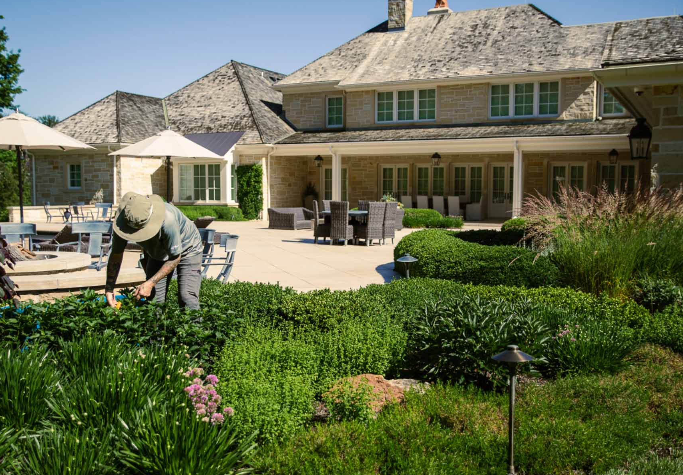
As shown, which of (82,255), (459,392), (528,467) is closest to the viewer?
(528,467)

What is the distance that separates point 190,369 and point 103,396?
23.4 inches

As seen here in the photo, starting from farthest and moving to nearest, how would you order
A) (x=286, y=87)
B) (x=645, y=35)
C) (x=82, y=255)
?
(x=286, y=87)
(x=645, y=35)
(x=82, y=255)

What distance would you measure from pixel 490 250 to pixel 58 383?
6529 mm

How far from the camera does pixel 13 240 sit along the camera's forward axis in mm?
9175

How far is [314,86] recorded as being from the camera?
26165mm

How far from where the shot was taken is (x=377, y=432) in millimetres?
3998

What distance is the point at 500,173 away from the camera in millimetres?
25450

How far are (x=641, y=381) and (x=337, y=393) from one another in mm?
2458

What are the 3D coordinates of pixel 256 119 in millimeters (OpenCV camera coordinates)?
(-3377, -4696, 26260)

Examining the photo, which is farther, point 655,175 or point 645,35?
point 645,35

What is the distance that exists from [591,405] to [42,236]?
14.0 metres

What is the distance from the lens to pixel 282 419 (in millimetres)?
4005

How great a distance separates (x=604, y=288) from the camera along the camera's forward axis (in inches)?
297

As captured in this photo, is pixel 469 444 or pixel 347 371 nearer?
pixel 469 444

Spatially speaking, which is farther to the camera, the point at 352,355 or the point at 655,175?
the point at 655,175

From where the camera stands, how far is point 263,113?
89.6 ft

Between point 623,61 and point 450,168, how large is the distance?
15583mm

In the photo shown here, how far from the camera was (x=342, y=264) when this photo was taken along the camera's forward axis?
510 inches

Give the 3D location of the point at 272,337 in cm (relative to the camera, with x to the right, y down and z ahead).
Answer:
(-58, 84, 550)

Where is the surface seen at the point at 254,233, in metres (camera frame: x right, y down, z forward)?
(-2.62, -0.12, 19.73)

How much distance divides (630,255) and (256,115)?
20942mm

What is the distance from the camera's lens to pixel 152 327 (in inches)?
204
